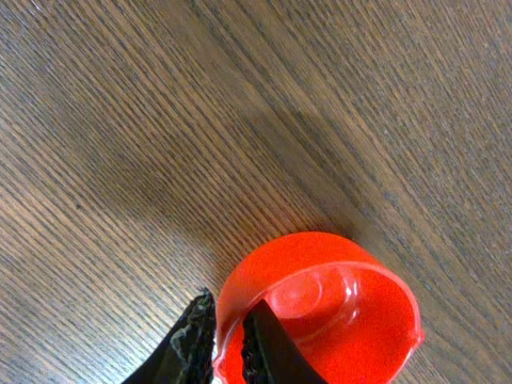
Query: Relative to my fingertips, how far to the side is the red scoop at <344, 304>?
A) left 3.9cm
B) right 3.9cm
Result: B
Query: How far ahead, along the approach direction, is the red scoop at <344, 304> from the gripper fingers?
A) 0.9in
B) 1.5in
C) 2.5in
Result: A
